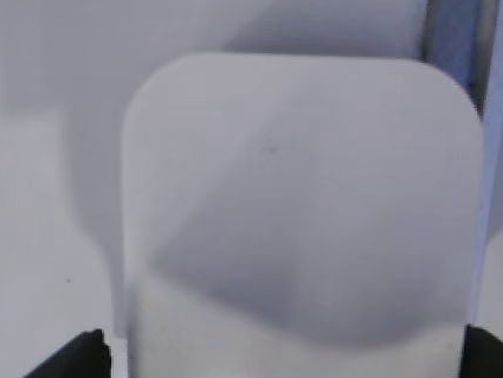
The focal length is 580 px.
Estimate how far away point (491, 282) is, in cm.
15.0
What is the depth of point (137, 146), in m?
0.098
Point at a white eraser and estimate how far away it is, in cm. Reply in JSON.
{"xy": [300, 217], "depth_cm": 10.1}
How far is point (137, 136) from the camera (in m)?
0.098
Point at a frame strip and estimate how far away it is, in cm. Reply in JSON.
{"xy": [452, 15], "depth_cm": 11.7}
